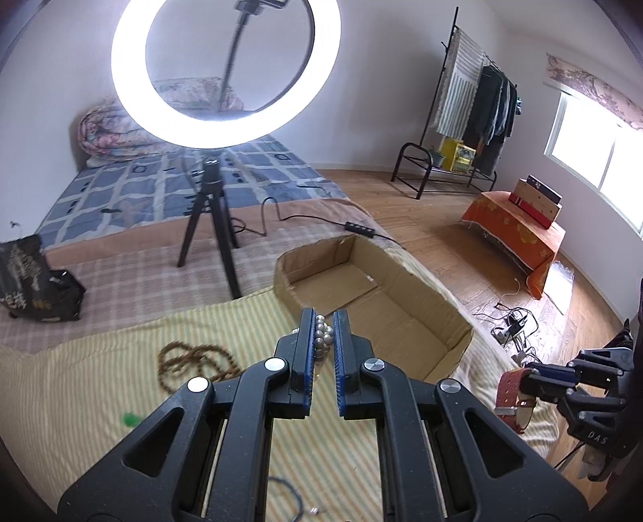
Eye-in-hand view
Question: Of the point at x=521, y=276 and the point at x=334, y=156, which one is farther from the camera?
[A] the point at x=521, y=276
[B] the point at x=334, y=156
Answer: [B] the point at x=334, y=156

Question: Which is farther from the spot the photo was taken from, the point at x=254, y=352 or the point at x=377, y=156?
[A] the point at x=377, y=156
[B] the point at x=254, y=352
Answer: [A] the point at x=377, y=156

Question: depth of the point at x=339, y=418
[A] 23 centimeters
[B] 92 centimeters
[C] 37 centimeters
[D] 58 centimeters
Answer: [A] 23 centimeters

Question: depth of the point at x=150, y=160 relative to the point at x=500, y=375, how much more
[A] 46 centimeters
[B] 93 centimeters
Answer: [A] 46 centimeters

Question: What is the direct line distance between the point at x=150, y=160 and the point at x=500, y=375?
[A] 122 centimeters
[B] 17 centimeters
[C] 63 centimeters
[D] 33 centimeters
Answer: [A] 122 centimeters

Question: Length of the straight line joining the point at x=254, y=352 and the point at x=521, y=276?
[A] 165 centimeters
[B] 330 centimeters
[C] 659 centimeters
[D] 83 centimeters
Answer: [A] 165 centimeters

